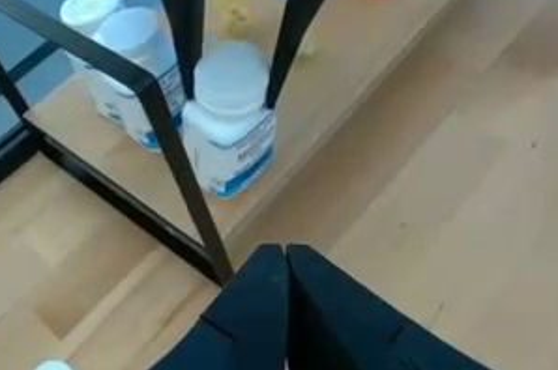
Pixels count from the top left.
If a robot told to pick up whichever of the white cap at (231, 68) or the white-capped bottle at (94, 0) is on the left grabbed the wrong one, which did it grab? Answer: The white cap
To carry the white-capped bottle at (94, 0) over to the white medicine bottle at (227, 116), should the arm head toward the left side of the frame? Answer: No
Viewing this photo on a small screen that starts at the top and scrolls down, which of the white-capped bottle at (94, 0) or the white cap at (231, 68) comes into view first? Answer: The white-capped bottle
